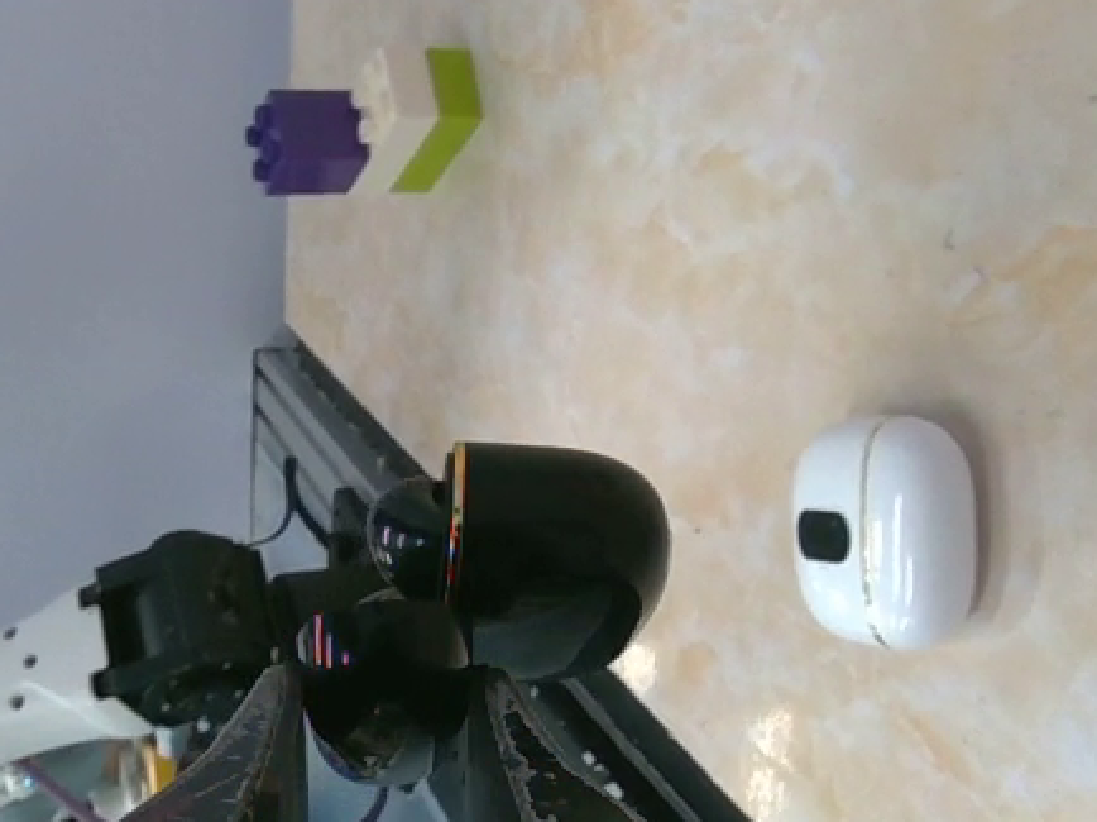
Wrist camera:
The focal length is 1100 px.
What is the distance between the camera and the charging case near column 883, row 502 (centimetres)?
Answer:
It's 23.9 centimetres away.
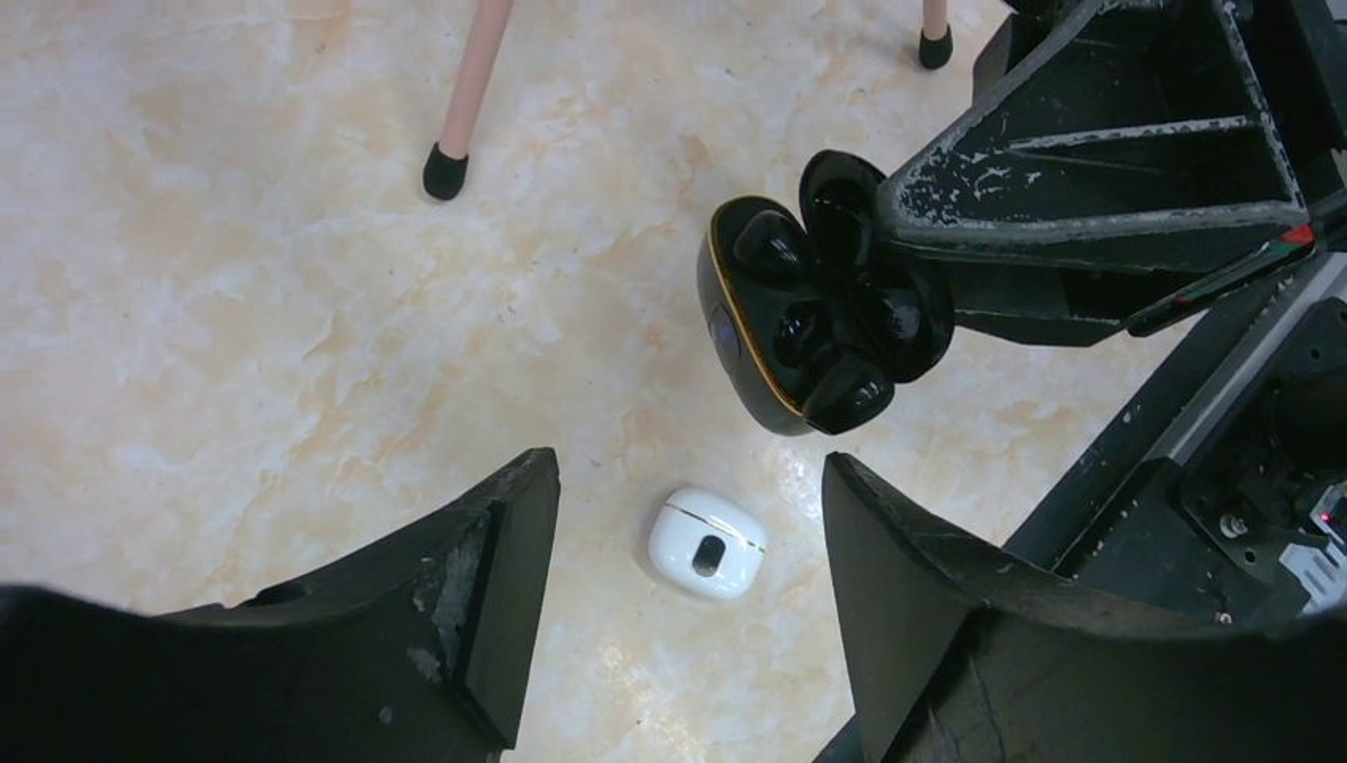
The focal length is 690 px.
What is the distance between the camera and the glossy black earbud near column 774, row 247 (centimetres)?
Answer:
It's 14.7 centimetres away.
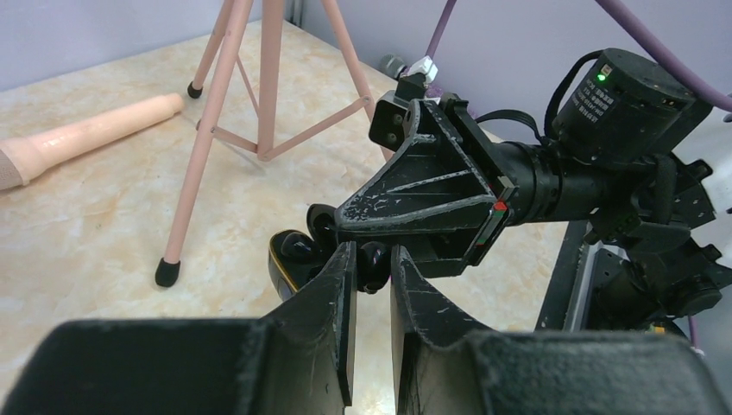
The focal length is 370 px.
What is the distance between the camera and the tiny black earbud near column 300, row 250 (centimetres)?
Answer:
It's 18.4 centimetres away.
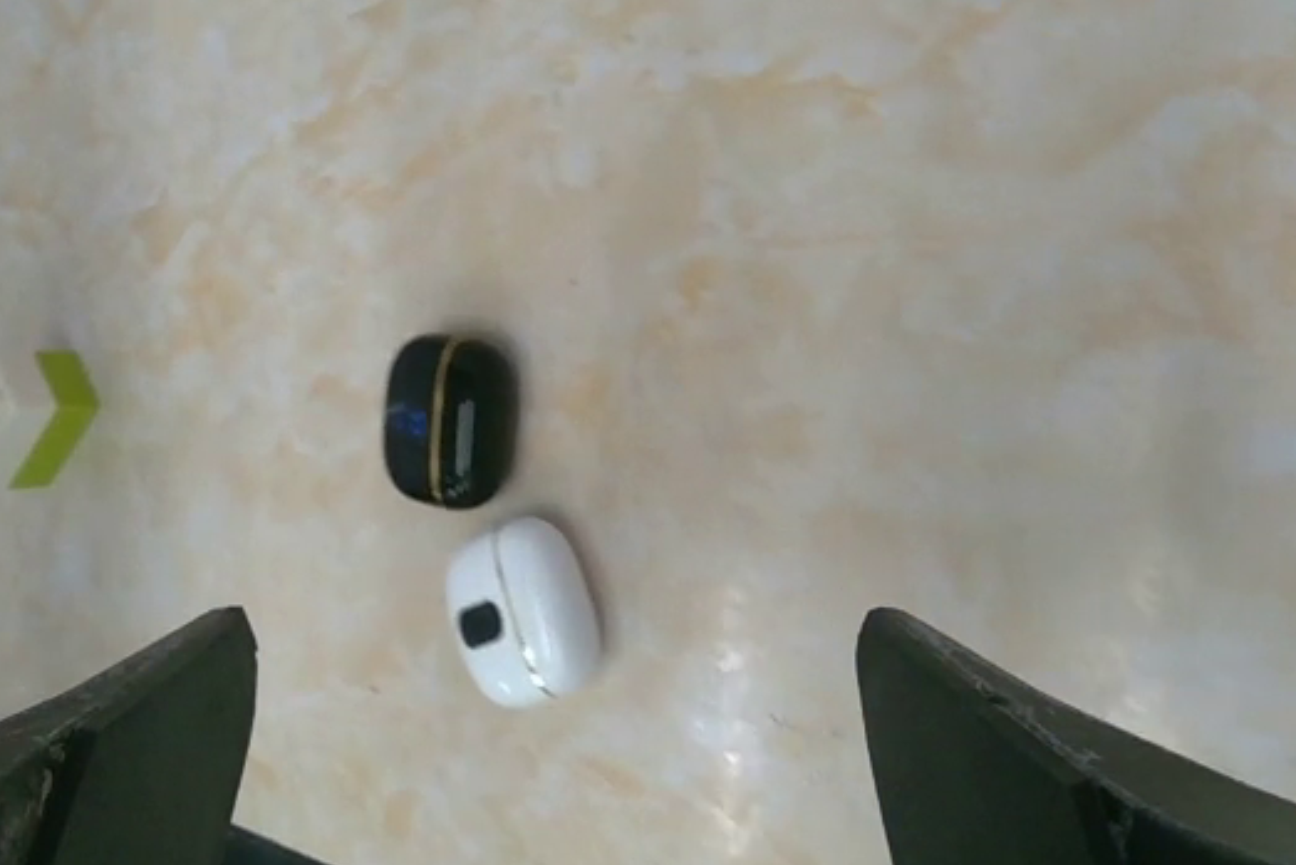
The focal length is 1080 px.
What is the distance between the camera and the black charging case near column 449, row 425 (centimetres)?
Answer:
It's 31.6 centimetres away.
